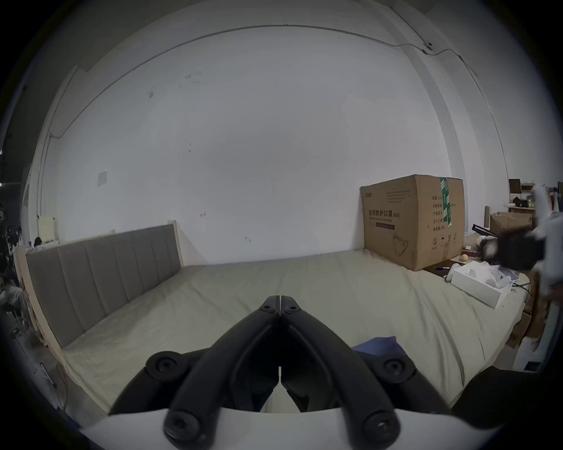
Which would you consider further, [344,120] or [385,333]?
[344,120]

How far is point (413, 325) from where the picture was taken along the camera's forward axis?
32.8cm

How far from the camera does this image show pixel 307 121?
1166mm

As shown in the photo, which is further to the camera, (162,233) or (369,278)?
(162,233)

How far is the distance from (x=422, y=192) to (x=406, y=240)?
0.27 m

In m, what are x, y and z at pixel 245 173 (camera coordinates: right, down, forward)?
(-0.269, -0.394, 1.191)

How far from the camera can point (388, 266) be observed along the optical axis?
2.621 ft

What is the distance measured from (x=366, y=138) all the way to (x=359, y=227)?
0.78 metres

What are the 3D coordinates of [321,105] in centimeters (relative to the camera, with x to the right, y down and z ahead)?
(33.5, -102.6, 115.2)

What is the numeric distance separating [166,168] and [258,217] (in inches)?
36.02

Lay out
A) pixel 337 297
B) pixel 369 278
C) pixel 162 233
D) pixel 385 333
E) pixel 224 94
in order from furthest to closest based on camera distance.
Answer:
pixel 224 94, pixel 162 233, pixel 369 278, pixel 337 297, pixel 385 333

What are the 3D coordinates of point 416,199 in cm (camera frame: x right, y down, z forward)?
(66.1, -12.7, 63.8)

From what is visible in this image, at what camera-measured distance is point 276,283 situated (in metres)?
0.80

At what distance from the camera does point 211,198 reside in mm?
1198

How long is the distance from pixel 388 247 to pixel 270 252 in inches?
33.07

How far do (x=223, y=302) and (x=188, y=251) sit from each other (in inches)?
31.25

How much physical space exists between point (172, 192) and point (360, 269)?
1.48 metres

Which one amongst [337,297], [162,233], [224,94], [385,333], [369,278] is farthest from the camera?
[224,94]

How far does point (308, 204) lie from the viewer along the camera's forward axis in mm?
1231

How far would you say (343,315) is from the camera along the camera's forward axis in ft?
1.56

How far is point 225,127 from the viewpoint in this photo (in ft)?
3.76

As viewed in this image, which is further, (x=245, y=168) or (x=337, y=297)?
(x=245, y=168)

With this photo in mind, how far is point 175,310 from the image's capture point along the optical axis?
547 millimetres
